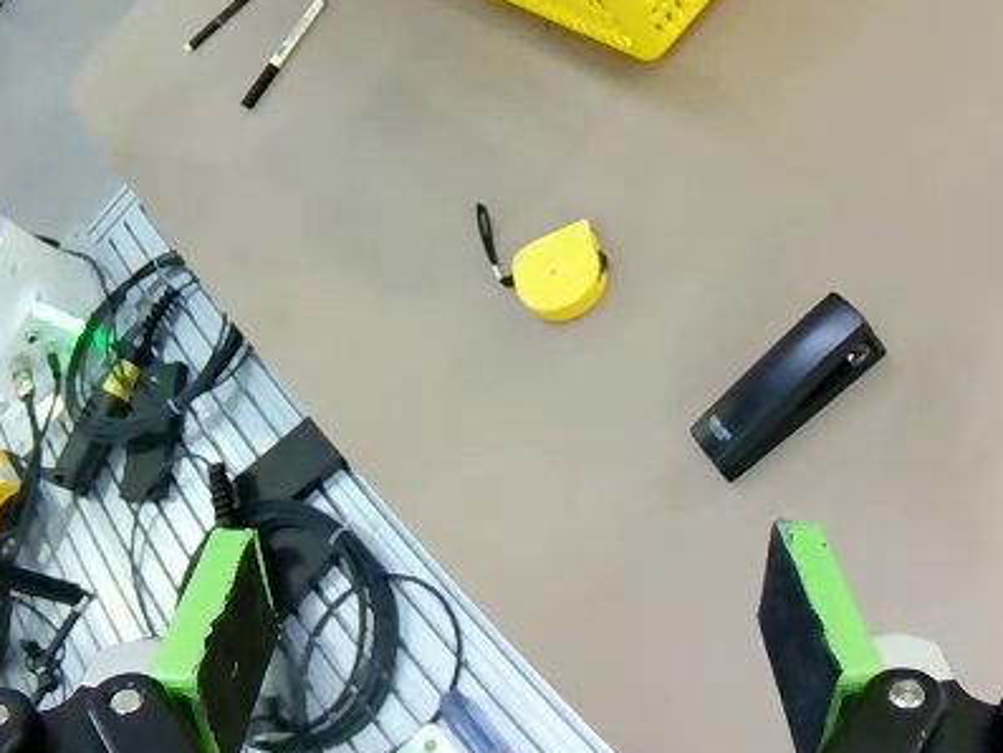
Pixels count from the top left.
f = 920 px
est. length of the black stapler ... 0.11 metres
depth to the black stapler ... 0.46 metres
